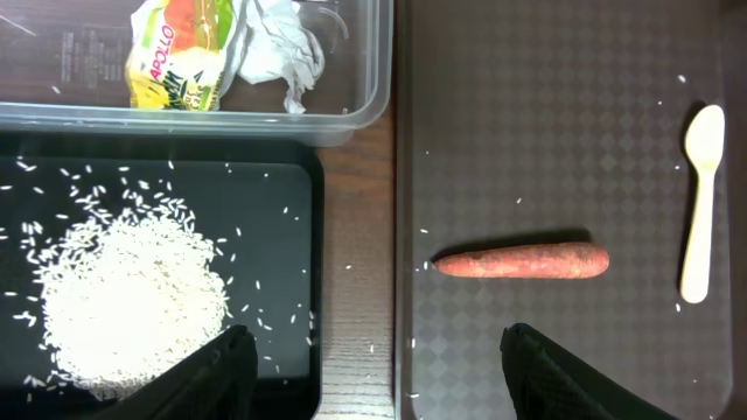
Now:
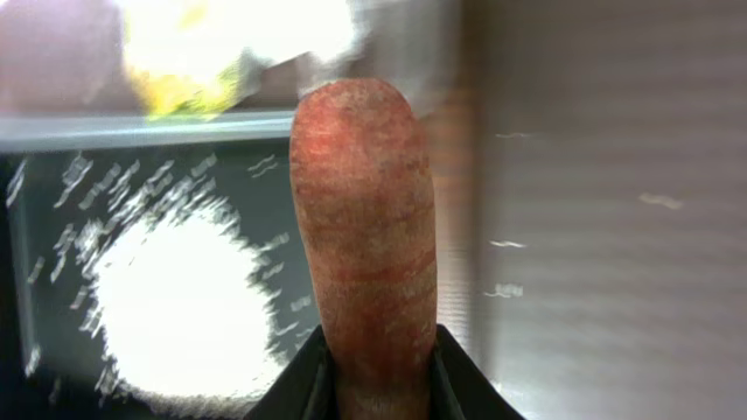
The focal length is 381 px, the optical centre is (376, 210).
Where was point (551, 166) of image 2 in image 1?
[458, 176]
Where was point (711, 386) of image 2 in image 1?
[557, 328]
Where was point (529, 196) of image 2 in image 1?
[444, 197]
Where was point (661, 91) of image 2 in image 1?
[523, 132]
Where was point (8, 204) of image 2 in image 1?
out of view
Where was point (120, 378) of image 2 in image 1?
[61, 367]
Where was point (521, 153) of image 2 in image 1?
[438, 166]
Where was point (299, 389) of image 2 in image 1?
on the gripper
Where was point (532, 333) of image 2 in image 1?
[446, 297]
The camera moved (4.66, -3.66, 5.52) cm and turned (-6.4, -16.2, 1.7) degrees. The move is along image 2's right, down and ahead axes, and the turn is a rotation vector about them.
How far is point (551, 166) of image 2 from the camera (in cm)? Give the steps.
Same point in image 1: (458, 176)
Lens distortion: small
Without the rotation = (458, 176) rotated by (6.4, 16.2, -1.7) degrees = (582, 121)
Disparity in y = 121 - 166 = -45 px
Pixels from centre = 121 - 210 = -89 px
Depth = (focal length * move down - pixels from centre * move ahead) / disparity = (381 * (-3.66) - (-89) * 5.52) / (-45) = (-1394.46 - (-491.28)) / (-45) = -903.18 / (-45) = 20.1 cm
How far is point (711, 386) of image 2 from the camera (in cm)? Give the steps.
Same point in image 1: (557, 328)
Lens distortion: small
Without the rotation = (557, 328) rotated by (6.4, 16.2, -1.7) degrees = (709, 293)
Disparity in y = 293 - 386 = -93 px
Pixels from centre = 293 - 210 = 83 px
Depth = (focal length * move down - pixels from centre * move ahead) / disparity = (381 * (-3.66) - 83 * 5.52) / (-93) = (-1394.46 - 458.16) / (-93) = -1852.62 / (-93) = 19.9 cm
